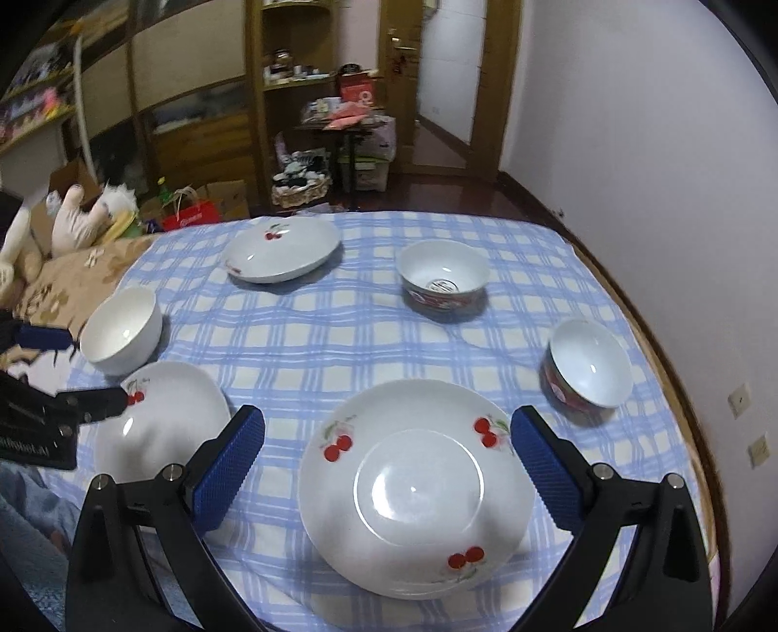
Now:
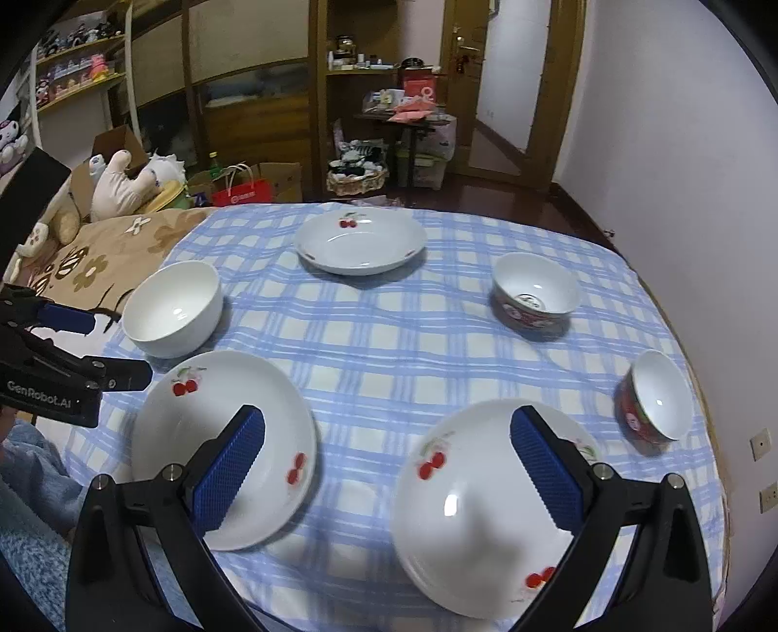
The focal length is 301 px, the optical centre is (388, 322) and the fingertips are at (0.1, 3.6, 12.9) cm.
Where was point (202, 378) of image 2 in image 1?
[147, 388]
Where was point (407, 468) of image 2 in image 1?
[309, 452]
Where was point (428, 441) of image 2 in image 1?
[329, 425]
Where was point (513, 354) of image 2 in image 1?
[420, 337]
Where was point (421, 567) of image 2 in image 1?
[335, 548]
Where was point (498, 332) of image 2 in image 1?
[405, 318]
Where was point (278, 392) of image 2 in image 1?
[206, 394]
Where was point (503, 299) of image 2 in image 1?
[407, 286]
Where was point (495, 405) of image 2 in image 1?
[392, 387]
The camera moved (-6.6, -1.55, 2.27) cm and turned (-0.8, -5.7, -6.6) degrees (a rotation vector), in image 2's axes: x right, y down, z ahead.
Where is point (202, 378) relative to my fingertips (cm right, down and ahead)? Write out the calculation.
Same point in image 1: (147, 388)
Lens distortion: too large to triangulate
Depth by eye ≈ 25.9 cm
Right of the camera ≈ -18.9 cm
Down from the camera ≈ 5.7 cm
From the fingertips = (right, down, depth) - fingertips = (-18.9, 5.7, 25.9) - (0.1, 3.6, 12.9) = (-19.0, 2.1, 13.0) cm
Is that point where the fingertips would close? no
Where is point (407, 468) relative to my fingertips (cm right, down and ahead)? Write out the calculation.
Same point in image 1: (309, 452)
Lens distortion: too large to triangulate
Depth by eye ≈ 20.8 cm
Right of the camera ≈ 1.5 cm
Down from the camera ≈ 11.1 cm
From the fingertips = (right, down, depth) - fingertips = (1.5, 11.1, 20.8) - (0.1, 3.6, 12.9) = (1.4, 7.5, 7.9) cm
Is that point where the fingertips would close? no
